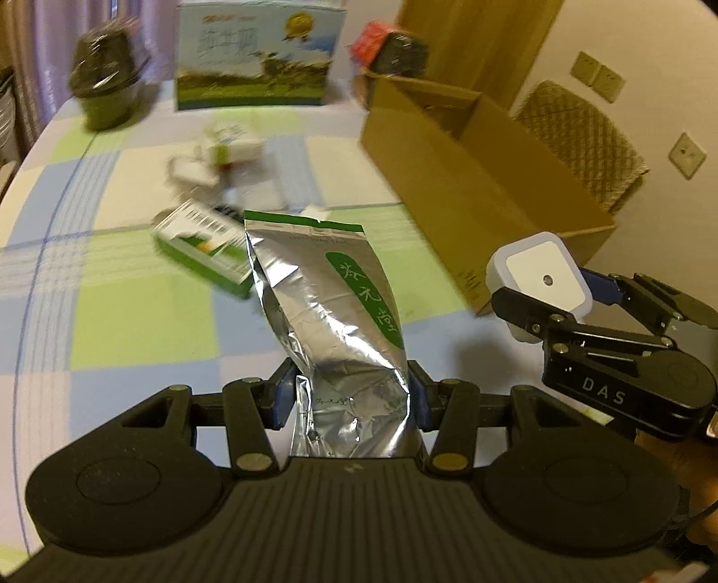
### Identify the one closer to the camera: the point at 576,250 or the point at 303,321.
The point at 303,321 is closest.

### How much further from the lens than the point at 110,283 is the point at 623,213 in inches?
Around 15.3 in, I think.

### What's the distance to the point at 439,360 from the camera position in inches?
Close to 12.4 in.

